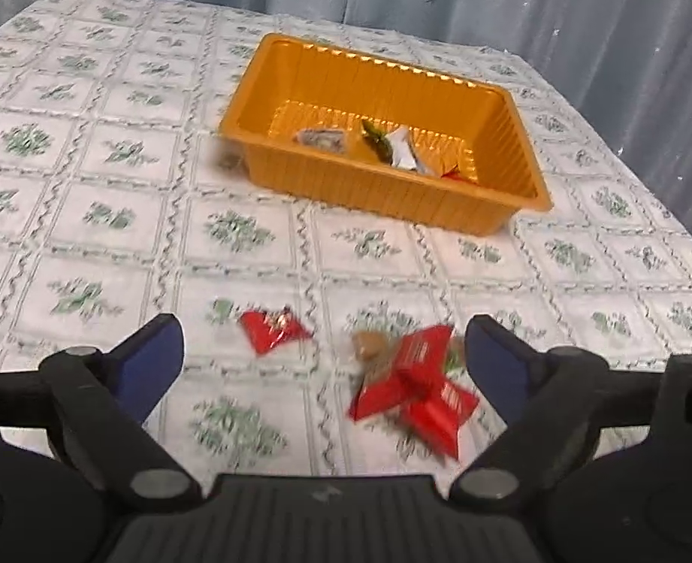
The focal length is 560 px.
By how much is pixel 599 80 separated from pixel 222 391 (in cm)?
106.4

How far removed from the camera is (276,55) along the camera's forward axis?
53.9 centimetres

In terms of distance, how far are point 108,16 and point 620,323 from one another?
729 millimetres

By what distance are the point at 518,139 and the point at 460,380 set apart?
0.846 feet

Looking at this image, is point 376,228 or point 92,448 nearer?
point 92,448

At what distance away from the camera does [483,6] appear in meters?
0.87

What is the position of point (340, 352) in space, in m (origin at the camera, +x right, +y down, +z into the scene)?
(-0.003, 0.046, 0.362)

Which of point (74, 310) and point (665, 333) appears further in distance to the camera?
point (665, 333)

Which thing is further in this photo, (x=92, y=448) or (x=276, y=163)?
(x=276, y=163)

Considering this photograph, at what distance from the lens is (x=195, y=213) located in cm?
42.4

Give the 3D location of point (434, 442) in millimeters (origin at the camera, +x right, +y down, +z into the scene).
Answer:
(50, 93, 310)

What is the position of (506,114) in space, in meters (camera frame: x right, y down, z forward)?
(0.166, -0.167, 0.541)

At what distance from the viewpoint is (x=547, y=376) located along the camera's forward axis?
0.334 feet

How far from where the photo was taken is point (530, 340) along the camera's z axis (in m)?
0.40

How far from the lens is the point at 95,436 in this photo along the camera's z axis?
0.07m

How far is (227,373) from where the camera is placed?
32.8 centimetres

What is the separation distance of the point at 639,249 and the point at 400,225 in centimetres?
26.6

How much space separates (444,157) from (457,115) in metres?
0.06

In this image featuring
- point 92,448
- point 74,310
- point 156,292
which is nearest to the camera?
point 92,448

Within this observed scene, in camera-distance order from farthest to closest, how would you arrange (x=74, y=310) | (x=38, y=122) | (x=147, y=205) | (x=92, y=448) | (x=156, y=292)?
(x=38, y=122), (x=147, y=205), (x=156, y=292), (x=74, y=310), (x=92, y=448)

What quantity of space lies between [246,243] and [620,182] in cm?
46.0

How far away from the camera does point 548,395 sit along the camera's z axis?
0.09 m

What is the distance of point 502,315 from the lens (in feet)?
1.37
